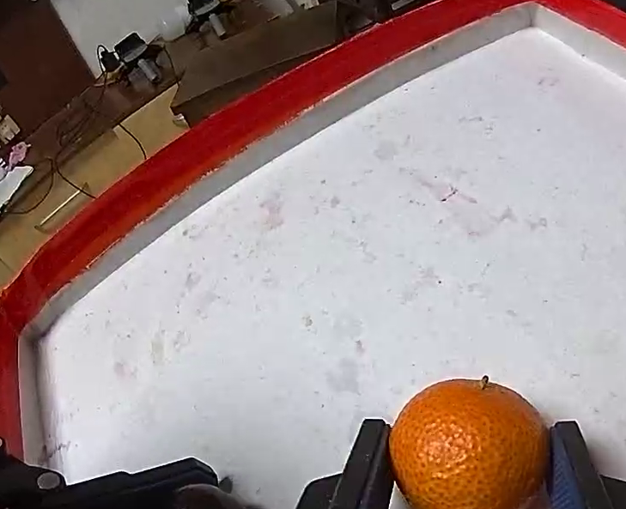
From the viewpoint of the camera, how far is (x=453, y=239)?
0.17m

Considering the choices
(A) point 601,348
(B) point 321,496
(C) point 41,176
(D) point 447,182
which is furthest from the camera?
(C) point 41,176

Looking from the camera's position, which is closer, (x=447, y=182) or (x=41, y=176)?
(x=447, y=182)

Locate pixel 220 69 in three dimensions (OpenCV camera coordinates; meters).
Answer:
(-0.219, -0.398, 1.096)

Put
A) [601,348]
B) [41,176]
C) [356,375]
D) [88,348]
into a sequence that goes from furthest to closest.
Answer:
1. [41,176]
2. [88,348]
3. [356,375]
4. [601,348]

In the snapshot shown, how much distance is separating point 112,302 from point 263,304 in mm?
79

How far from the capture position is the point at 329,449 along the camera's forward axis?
0.14 meters

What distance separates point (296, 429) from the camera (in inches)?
5.84

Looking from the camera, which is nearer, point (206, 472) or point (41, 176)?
point (206, 472)

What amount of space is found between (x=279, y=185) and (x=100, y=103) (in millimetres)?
1705

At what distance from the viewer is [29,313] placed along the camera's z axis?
0.720 feet

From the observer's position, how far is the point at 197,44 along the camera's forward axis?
1632 millimetres

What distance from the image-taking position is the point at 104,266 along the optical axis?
228mm

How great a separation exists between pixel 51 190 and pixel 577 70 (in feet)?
5.45

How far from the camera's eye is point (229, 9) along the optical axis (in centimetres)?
164.0

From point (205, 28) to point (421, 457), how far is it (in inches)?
68.91

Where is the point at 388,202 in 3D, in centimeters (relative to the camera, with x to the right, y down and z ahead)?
(2.7, -1.9, 19.1)

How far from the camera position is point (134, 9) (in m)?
1.71

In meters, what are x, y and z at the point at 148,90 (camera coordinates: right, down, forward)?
(-0.539, -0.507, 1.559)

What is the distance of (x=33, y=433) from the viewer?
0.19 m

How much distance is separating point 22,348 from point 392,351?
172 mm

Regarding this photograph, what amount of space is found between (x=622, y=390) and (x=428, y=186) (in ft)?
0.33

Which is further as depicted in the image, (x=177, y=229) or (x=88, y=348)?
(x=177, y=229)
